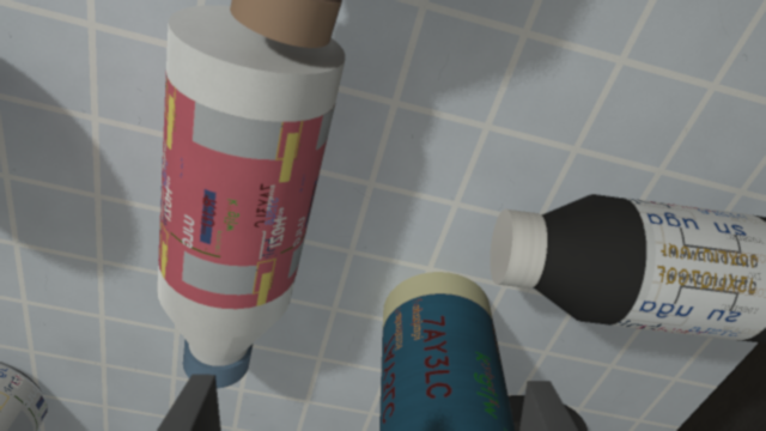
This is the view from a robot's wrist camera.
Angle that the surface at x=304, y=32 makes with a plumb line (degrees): 58 degrees
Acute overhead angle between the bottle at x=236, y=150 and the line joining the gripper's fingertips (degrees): 77 degrees
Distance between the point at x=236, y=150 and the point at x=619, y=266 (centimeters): 14 cm
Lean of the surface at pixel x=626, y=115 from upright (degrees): 90 degrees
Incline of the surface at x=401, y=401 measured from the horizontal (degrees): 90 degrees
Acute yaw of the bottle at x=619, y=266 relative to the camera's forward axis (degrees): 84 degrees
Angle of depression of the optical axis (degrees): 56 degrees
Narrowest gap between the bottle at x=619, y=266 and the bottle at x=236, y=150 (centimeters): 7 cm
